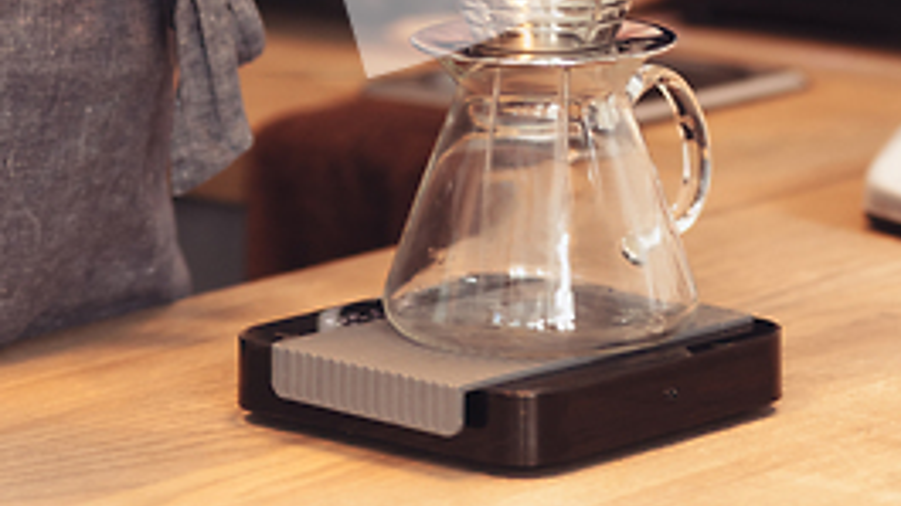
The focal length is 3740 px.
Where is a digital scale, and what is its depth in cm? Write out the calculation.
Pixel: (504, 392)
Edge pixels: (239, 385), (776, 392)
Apparent size = √((776 − 239)² + (392 − 385)²) = 537 px
True size ≈ 19.3 cm
Distance = focal length × true size / apparent size = 3740 × 19.3 / 537 = 134.4 cm
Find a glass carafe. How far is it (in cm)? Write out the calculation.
Pixel: (549, 205)
Edge pixels: (484, 354), (630, 25)
Apparent size = √((630 − 484)² + (354 − 25)²) = 360 px
True size ≈ 13.1 cm
Distance = focal length × true size / apparent size = 3740 × 13.1 / 360 = 136.1 cm
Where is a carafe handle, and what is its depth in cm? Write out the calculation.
Pixel: (688, 137)
Edge pixels: (661, 66), (695, 219)
Apparent size = √((695 − 661)² + (219 − 66)²) = 157 px
True size ≈ 5.8 cm
Distance = focal length × true size / apparent size = 3740 × 5.8 / 157 = 138.2 cm
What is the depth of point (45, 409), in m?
1.41
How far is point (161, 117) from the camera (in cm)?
160.1
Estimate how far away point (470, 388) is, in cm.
131.4
